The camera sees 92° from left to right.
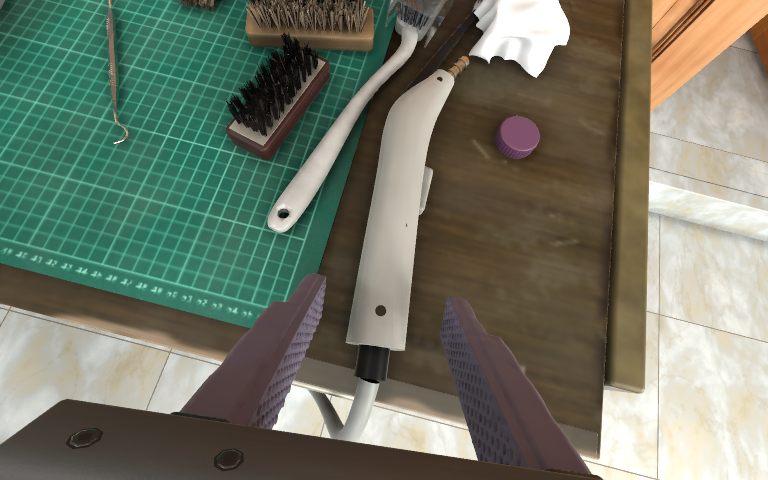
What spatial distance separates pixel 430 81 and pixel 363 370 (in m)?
0.206

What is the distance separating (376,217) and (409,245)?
0.089 feet

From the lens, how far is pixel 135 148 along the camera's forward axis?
270 millimetres

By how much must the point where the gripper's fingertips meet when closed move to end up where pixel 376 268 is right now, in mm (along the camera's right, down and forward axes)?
(-4, -19, 17)

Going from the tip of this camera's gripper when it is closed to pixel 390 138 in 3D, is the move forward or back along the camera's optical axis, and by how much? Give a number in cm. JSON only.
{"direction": "forward", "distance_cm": 4.7}

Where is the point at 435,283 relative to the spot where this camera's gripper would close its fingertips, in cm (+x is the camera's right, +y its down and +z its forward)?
(3.6, -0.6, 5.3)

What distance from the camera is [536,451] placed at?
0.093 metres

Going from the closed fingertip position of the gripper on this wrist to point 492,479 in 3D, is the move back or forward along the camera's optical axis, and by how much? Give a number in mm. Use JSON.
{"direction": "back", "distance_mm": 137}

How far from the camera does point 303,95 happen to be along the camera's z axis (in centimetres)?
27.5

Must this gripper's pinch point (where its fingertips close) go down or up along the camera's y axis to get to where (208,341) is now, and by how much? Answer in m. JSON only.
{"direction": "down", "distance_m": 0.028}

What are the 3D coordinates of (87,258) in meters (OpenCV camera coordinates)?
(-0.193, 0.012, 0.243)

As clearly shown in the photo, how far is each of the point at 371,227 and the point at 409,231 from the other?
2.4 cm

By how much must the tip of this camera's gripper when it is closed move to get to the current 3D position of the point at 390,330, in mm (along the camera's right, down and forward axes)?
(4, 15, 7)

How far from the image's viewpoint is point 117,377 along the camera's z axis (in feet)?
2.861

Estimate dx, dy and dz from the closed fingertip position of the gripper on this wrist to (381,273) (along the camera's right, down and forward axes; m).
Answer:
(-0.001, -0.016, 0.016)

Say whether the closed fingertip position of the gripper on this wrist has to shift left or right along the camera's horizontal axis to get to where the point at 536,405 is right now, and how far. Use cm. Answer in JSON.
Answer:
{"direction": "right", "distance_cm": 4.6}

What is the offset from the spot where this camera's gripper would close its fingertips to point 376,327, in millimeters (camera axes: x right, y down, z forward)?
(-4, 13, 6)

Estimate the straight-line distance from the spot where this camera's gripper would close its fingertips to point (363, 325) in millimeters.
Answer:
18

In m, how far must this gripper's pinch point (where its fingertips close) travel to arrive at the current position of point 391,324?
0.015

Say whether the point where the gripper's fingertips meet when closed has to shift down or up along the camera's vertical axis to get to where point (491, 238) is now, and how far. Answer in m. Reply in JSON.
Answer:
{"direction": "up", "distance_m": 0.037}
